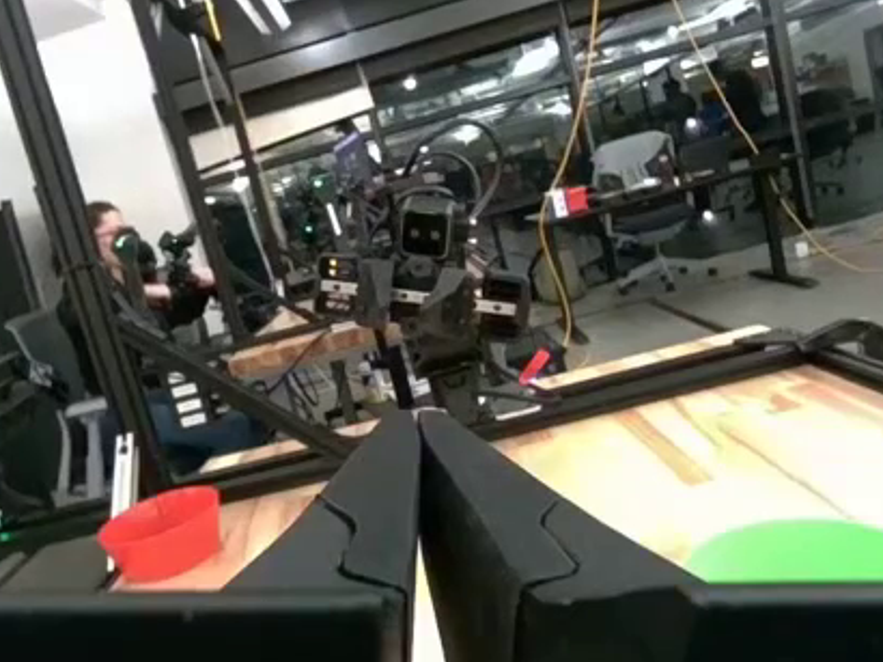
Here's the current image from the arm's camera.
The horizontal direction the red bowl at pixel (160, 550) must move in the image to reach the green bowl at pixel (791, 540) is right.
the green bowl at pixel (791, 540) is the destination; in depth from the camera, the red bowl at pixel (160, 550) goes closer
